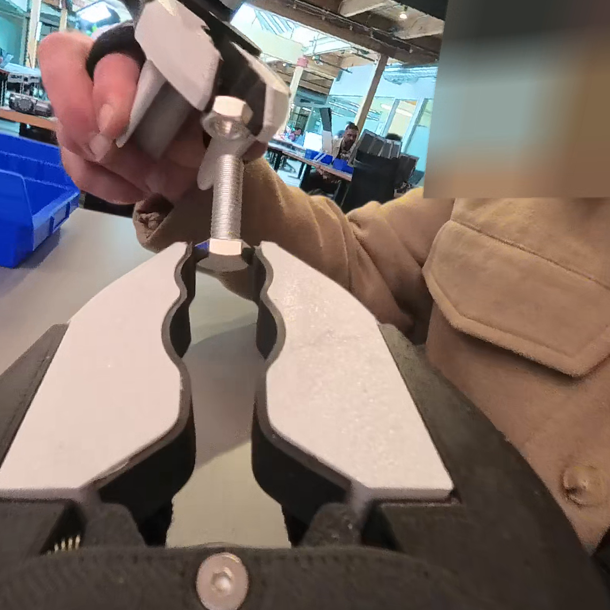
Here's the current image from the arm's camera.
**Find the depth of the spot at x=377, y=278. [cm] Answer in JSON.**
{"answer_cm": 47.7}

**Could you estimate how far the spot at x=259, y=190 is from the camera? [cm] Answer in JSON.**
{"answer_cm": 34.5}

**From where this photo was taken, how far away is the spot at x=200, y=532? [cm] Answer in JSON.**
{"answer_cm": 22.9}

